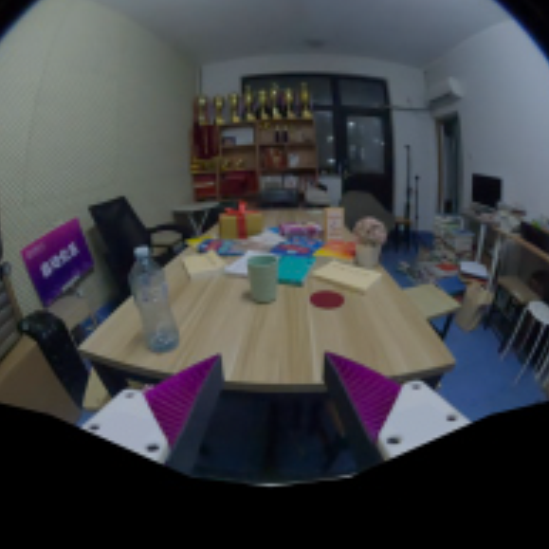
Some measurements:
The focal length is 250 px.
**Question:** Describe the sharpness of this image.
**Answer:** Slightly blurry and low resolution

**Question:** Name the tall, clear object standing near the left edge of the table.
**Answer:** A plastic bottle

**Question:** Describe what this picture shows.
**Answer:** A wide-angle view from a two-fingered gripper shows a wooden table with a bottle, a cup and colourful papers in a cluttered room with shelves of trophies at the back.

**Question:** Estimate the camera's range to the point at column 285, row 254. Give it in meters.
**Answer:** Approx. 0.93 m

**Question:** Which has the larger distance to the camera, the point near column 263, row 277 or the wooden table near column 251, row 339?
**Answer:** The point near column 263, row 277

**Question:** What depth does the camera see the purple sign near column 61, row 263 at, in meters?
**Answer:** Approx. 1.21 m

**Question:** Checking: how far is the point at column 470, row 240 from my camera right now, in meters?
**Answer:** Approx. 1.83 m

